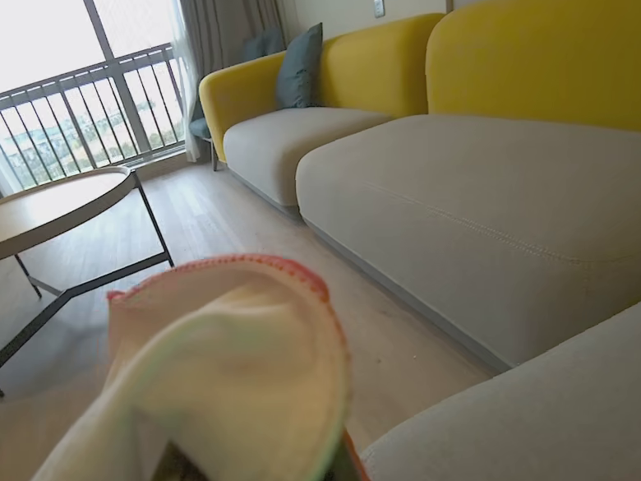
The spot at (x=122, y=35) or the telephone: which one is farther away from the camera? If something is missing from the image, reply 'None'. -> None
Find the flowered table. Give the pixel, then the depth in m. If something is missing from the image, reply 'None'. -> None
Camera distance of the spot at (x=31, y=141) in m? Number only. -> 2.924
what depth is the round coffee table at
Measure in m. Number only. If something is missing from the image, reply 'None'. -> 0.999
